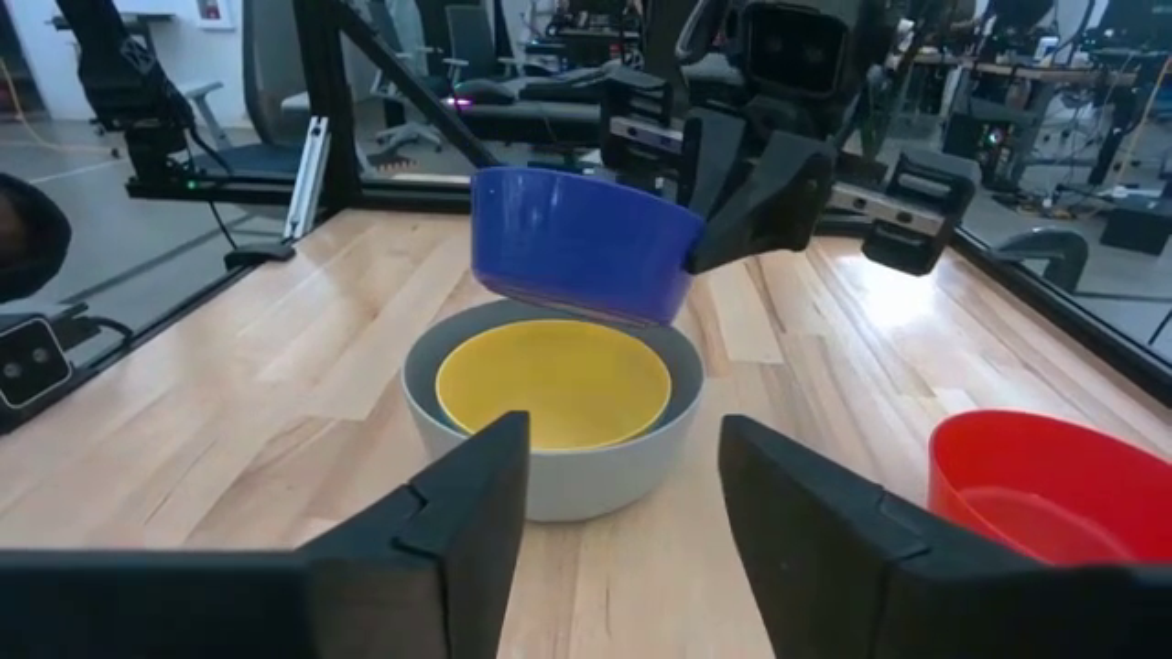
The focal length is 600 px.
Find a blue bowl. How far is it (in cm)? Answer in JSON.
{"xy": [583, 244], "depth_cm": 24.0}
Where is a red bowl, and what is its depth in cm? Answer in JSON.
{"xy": [1039, 482], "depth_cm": 30.7}
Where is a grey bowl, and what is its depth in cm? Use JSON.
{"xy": [583, 482], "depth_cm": 27.5}
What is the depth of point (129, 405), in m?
0.361
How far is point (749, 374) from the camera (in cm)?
41.8
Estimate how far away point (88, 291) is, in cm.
216.3
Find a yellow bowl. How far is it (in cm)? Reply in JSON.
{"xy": [572, 372], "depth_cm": 36.2}
